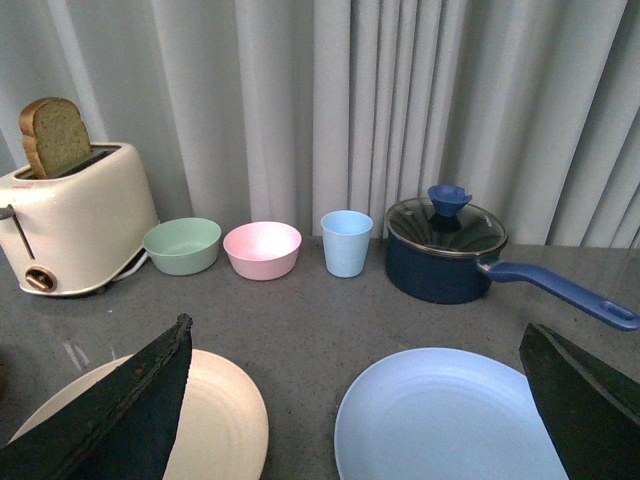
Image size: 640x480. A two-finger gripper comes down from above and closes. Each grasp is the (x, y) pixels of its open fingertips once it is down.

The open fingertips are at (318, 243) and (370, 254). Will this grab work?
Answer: Yes

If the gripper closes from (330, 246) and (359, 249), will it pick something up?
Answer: No

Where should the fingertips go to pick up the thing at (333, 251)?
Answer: [[315, 248], [374, 252]]

